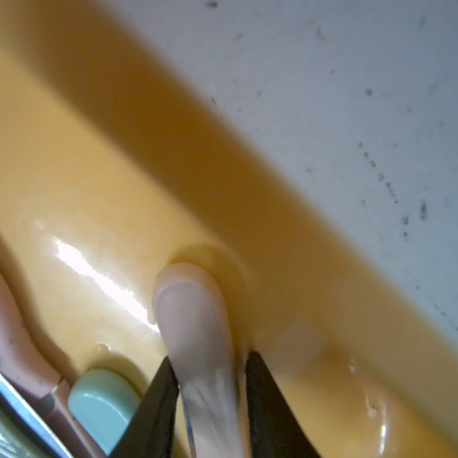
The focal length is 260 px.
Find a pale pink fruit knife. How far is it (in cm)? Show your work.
Position in the image: (192, 310)
Endpoints: (175, 370), (233, 354)
Size in pixels = √((233 − 175)² + (370 − 354)²) = 60 px
Physical size ≈ 2.0 cm
Depth = focal length × physical size ÷ size in pixels = 260 × 2.0 ÷ 60 = 8.7 cm
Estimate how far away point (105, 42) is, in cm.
7.4
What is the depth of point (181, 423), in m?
0.097
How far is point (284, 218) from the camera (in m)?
0.084
